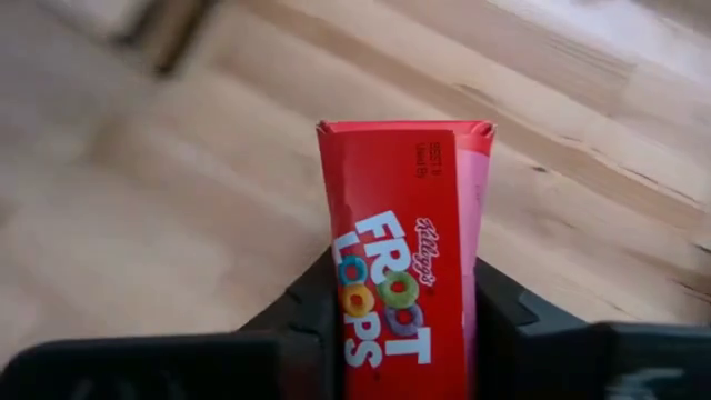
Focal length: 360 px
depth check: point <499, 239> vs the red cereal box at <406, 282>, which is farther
Point <499, 239>.
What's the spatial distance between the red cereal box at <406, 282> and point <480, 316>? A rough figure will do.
Roughly 19 millimeters.
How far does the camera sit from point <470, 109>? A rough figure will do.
Roughly 229 millimeters.
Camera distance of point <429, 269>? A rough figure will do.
Roughly 72 millimeters.
